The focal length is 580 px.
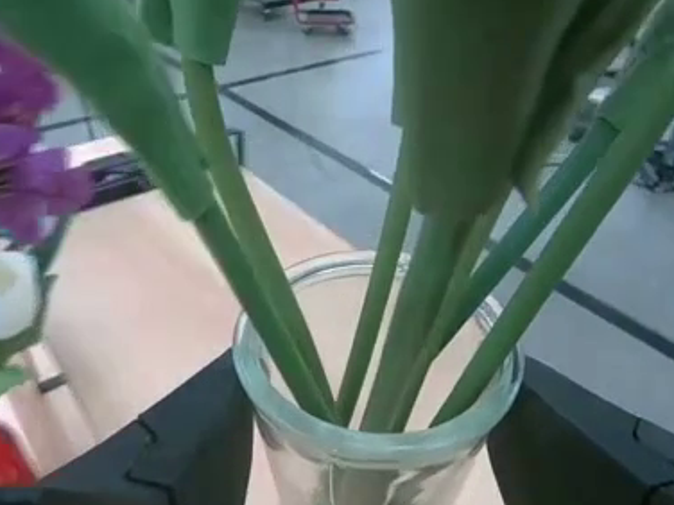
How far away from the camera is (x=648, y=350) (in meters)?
1.819

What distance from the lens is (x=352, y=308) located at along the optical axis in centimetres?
11.0

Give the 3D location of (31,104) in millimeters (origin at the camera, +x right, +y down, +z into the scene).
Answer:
(-104, -50, 195)

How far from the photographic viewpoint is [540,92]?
0.217 ft

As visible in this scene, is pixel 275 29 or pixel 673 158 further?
pixel 275 29

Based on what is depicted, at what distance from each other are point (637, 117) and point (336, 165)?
8.656 ft

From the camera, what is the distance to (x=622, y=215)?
245.3cm

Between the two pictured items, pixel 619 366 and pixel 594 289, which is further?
pixel 594 289

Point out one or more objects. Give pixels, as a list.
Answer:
- clear glass vase (375, 443)

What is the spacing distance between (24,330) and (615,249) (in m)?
2.332

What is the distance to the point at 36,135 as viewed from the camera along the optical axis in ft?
0.613

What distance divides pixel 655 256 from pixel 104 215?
225.8cm

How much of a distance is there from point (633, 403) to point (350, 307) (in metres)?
1.784

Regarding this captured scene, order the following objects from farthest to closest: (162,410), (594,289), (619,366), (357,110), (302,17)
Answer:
(302,17), (357,110), (594,289), (619,366), (162,410)

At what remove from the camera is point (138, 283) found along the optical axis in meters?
0.357

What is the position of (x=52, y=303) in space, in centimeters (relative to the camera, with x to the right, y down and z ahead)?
(-16.9, 3.0, 33.9)

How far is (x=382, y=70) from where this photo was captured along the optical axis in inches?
146.22

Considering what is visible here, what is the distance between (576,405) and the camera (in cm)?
8.0
